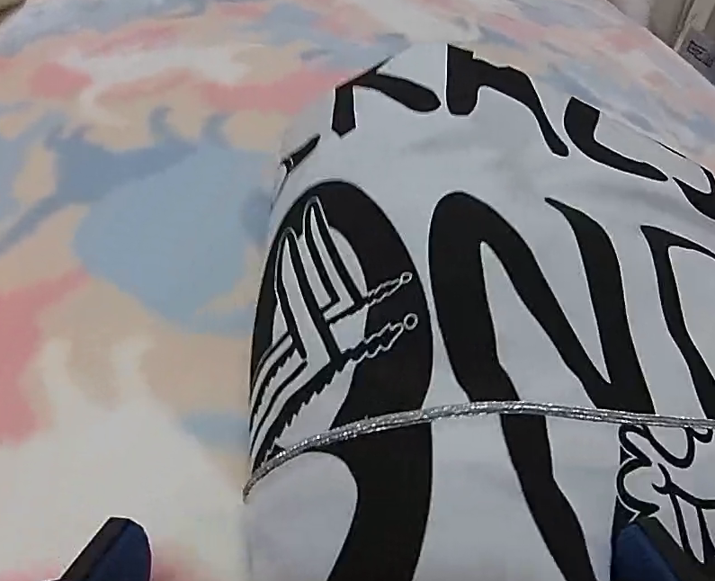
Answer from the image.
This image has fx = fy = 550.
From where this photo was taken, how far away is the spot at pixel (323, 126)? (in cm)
20.7 centimeters.

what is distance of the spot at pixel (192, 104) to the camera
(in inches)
12.0 inches.

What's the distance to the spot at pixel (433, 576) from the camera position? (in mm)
91 millimeters.

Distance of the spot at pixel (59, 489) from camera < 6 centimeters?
Nope.

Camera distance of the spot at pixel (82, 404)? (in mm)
162 millimeters.

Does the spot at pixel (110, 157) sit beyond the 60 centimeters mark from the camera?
Nope.

